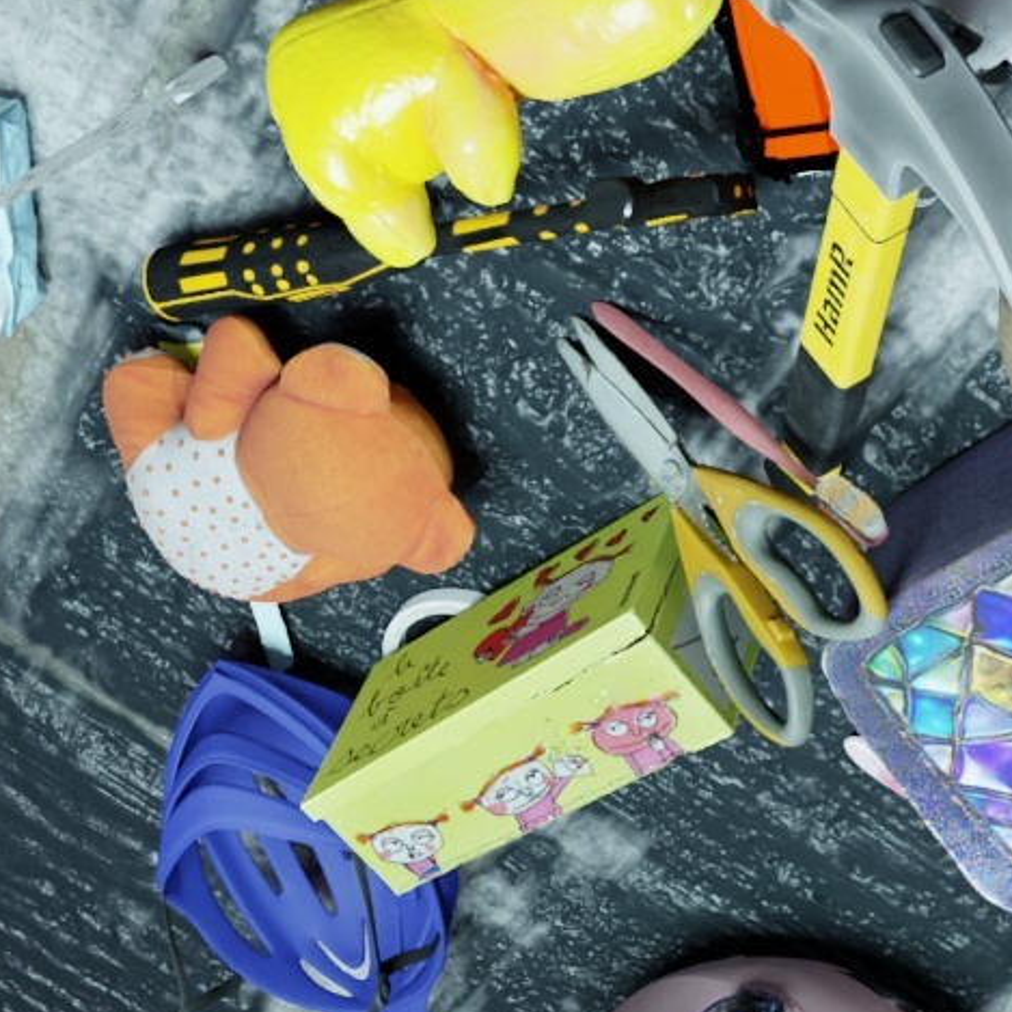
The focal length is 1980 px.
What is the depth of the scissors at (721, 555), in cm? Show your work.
Edges: (597, 306), (803, 743)
Real size across the line of sight ≈ 21.4 cm
Size in the image = sqrt((803 - 597)^2 + (743 - 306)^2) = 483 px
Depth = focal length * real size / size in the image = 1980 * 21.4 / 483 = 87.7 cm
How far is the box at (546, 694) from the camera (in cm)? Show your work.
Edges: (302, 811), (690, 592)
Real size across the line of sight ≈ 21.6 cm
Size in the image = sqrt((690 - 302)^2 + (811 - 592)^2) = 446 px
Depth = focal length * real size / size in the image = 1980 * 21.6 / 446 = 95.9 cm
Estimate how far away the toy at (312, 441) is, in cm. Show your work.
Edges: (119, 458), (453, 460)
Real size across the line of sight ≈ 16.1 cm
Size in the image = sqrt((453 - 119)^2 + (460 - 458)^2) = 334 px
Depth = focal length * real size / size in the image = 1980 * 16.1 / 334 = 95.4 cm
